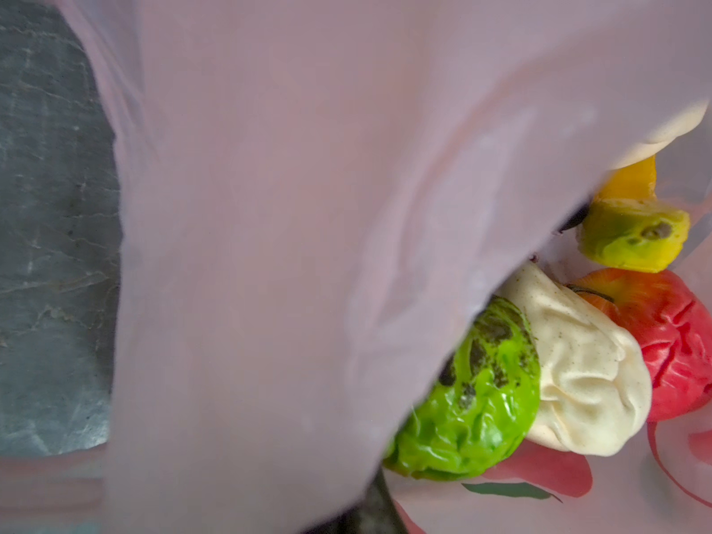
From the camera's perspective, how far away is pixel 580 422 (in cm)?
11.0

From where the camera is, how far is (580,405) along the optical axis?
111 mm

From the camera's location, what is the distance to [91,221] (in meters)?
0.106

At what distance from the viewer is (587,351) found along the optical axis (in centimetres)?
11.0

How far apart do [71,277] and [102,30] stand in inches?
3.40

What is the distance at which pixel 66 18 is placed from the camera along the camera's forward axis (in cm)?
10.2

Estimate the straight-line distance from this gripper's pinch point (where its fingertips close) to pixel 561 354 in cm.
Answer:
8.0

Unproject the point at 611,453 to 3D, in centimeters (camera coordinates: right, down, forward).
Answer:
(9.1, 6.2, 11.3)

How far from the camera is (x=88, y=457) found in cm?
10.6

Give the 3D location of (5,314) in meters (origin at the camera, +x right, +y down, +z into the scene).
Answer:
(-0.119, 0.015, 0.097)

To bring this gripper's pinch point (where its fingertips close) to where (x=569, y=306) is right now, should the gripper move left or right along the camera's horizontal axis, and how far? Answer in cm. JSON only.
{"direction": "right", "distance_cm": 8.5}

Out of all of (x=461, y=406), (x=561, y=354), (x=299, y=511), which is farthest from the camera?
(x=561, y=354)

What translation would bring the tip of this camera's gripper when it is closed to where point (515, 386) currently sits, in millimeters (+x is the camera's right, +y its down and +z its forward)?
(52, -14, -3)

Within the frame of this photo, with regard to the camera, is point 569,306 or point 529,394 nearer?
point 529,394

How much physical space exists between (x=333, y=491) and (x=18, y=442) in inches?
4.48

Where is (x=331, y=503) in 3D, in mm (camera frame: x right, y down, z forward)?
(-5, 47, 66)

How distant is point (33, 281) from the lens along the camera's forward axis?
0.100 metres

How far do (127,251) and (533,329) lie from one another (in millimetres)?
154

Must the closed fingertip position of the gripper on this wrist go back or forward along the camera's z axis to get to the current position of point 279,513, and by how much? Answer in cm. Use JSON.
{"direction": "back", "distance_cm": 2.7}

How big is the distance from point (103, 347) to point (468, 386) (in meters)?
0.127

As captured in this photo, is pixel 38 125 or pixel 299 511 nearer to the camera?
pixel 299 511

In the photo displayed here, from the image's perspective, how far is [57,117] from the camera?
0.102 m

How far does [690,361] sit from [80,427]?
23.7 cm

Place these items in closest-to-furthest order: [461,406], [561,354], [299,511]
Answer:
[299,511]
[461,406]
[561,354]

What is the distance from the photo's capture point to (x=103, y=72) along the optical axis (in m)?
0.106

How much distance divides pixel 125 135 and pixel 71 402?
0.305 feet

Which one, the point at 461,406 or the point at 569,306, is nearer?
the point at 461,406
